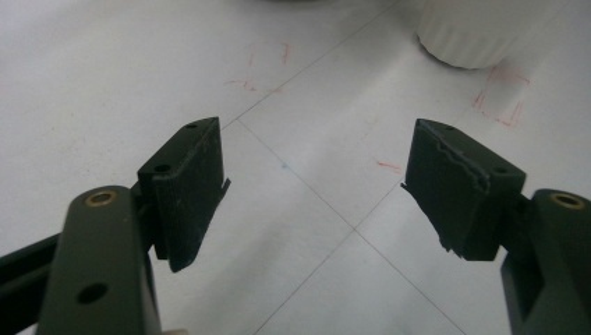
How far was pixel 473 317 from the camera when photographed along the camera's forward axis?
0.134 m

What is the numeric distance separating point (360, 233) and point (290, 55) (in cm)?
12.6

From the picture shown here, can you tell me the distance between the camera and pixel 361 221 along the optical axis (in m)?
0.154

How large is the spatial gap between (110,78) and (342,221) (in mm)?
169

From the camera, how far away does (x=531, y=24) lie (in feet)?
0.536

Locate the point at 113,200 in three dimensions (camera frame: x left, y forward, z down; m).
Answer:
(0.046, 0.075, 0.008)

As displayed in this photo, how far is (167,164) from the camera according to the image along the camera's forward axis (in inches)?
3.20

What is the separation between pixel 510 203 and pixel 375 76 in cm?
13.9

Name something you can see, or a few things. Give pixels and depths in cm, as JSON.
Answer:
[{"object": "bare white desk", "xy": [105, 84], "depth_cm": 19.0}, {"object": "white cup", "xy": [474, 35], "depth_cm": 17.0}]

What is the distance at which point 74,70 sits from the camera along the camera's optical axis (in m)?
0.194

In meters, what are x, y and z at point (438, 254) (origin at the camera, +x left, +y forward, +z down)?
(-0.069, 0.146, 0.042)

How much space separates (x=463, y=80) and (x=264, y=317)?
0.603 feet

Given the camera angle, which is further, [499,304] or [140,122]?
[140,122]

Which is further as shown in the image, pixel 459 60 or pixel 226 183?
pixel 459 60

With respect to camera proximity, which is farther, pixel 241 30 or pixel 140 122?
pixel 241 30

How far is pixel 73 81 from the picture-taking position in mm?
190

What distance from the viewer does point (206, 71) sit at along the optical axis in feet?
0.643

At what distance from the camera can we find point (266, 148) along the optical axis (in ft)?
0.562
